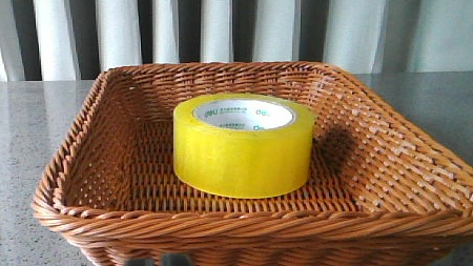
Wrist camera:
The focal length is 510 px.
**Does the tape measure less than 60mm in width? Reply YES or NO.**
NO

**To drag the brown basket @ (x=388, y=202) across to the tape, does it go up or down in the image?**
Up

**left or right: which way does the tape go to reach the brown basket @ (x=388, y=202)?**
Right

